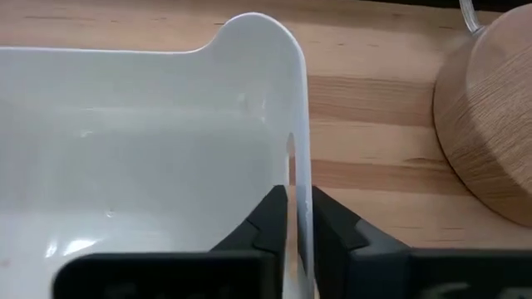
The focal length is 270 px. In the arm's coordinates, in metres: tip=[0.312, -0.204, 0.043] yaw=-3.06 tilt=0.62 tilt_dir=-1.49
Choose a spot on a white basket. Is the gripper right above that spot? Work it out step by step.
White basket: at (145, 133)
Going straight down, the gripper lands at: (288, 204)
Gap right in the image ≈ -0.086 m
Gap up in the image ≈ 0.040 m
Image right, in the arm's axes = (cos(yaw), sin(yaw)) = (cos(-3.06), sin(-3.06)) = (-0.997, -0.082)
Image up, in the arm's axes = (-sin(yaw), cos(yaw)) = (0.082, -0.997)
Move = gap right × image right + gap up × image up = -0.086 × (-0.997, -0.082) + 0.040 × (0.082, -0.997) = (0.089, -0.033) m
Goal = tip + move = (0.312, -0.204) + (0.089, -0.033) = (0.401, -0.237) m
Distance to move = √(0.089² + (-0.033)²) = 0.095 m
Lined up (within 0.02 m)? 0.095 ≥ 0.02, so no
